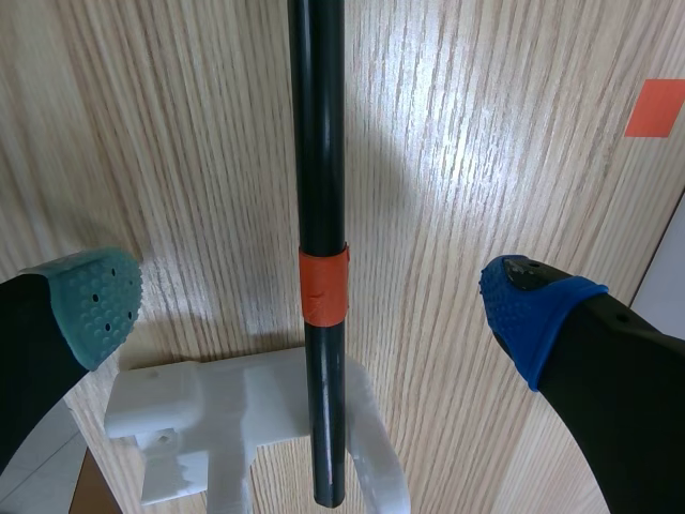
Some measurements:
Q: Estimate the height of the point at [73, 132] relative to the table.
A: It's 0 mm up.
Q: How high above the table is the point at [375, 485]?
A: It's 51 mm up.
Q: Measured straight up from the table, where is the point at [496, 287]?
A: It's 45 mm up.
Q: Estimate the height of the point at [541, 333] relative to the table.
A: Its height is 61 mm.
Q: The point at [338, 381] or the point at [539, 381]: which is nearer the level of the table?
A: The point at [338, 381] is lower.
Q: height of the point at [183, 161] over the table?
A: It's 0 mm up.
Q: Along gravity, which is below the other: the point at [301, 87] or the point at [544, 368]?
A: It's the point at [301, 87].
